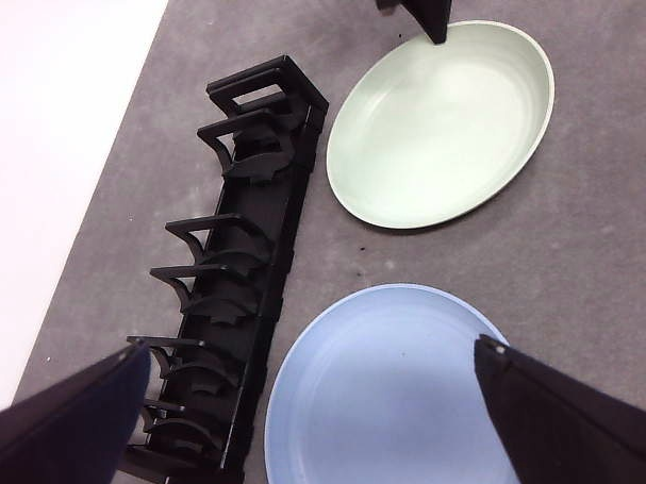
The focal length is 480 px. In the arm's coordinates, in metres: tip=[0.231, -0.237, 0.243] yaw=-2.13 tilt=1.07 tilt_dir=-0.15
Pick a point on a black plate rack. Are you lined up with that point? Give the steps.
Black plate rack: at (212, 367)
Spot straight below the gripper: (543, 467)
Offset right in the image ≈ -0.245 m
Offset up in the image ≈ 0.101 m
Image right, in the arm's axes = (cos(yaw), sin(yaw)) = (cos(-2.13), sin(-2.13)) = (-0.531, -0.848)
Image up, in the arm's axes = (-sin(yaw), cos(yaw)) = (0.848, -0.531)
Move = offset right * image right + offset up * image up = -0.245 * (-0.531, -0.848) + 0.101 * (0.848, -0.531) = (0.216, 0.154) m
New position = tip + move = (0.231, -0.237) + (0.216, 0.154) = (0.447, -0.083) m
Distance to move = sqrt(0.216^2 + 0.154^2) = 0.265 m
Lined up (within 0.02 m)? 0.265 >= 0.02, so no
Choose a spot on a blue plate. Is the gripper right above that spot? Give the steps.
Blue plate: at (380, 424)
Spot straight below the gripper: (543, 467)
Offset right in the image ≈ -0.102 m
Offset up in the image ≈ 0.037 m
Image right, in the arm's axes = (cos(yaw), sin(yaw)) = (cos(-2.13), sin(-2.13)) = (-0.531, -0.848)
Image up, in the arm's axes = (-sin(yaw), cos(yaw)) = (0.848, -0.531)
Move = offset right * image right + offset up * image up = -0.102 * (-0.531, -0.848) + 0.037 * (0.848, -0.531) = (0.086, 0.067) m
New position = tip + move = (0.231, -0.237) + (0.086, 0.067) = (0.317, -0.170) m
Distance to move = sqrt(0.086^2 + 0.067^2) = 0.109 m
Lined up (within 0.02 m)? 0.109 >= 0.02, so no
